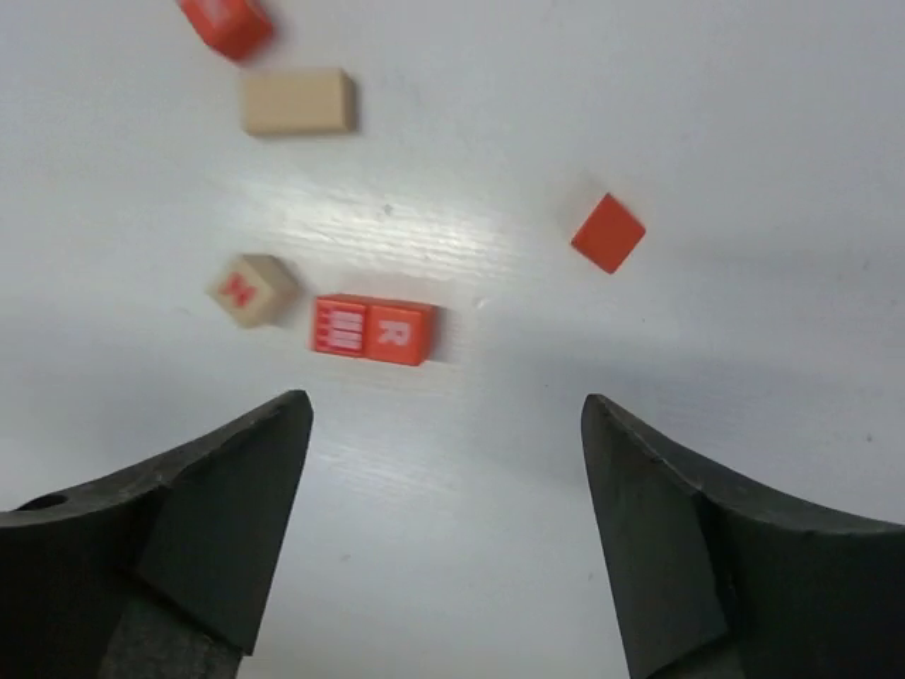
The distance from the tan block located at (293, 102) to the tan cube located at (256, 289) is 10.1cm.
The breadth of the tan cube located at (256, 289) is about 3.9cm.
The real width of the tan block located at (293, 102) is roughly 3.2cm.
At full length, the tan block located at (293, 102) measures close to 6.1cm.
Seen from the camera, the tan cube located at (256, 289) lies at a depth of 29.5cm.
